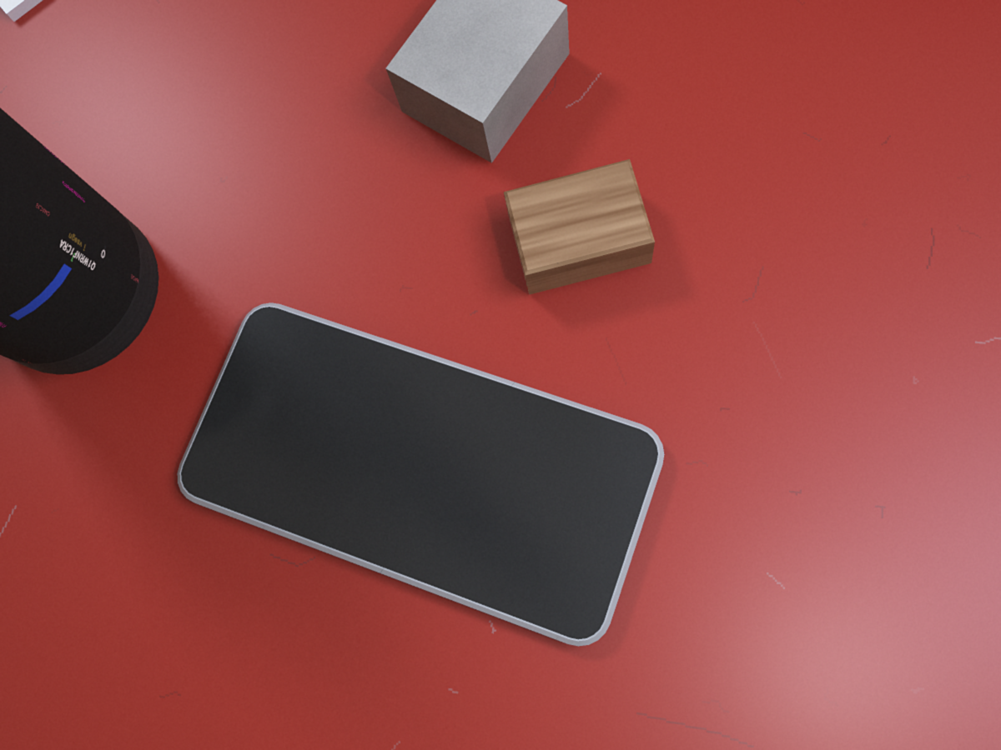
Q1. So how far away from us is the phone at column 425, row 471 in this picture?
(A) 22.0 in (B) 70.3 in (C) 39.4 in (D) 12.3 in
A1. D

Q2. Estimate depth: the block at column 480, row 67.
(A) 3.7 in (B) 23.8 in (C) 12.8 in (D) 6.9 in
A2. C

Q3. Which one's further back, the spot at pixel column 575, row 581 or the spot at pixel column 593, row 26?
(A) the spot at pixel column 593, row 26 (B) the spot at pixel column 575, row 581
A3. A

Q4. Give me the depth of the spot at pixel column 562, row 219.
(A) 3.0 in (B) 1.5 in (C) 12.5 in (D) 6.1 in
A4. C

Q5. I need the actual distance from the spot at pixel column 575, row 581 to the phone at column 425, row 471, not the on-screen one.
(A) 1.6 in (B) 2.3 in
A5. B

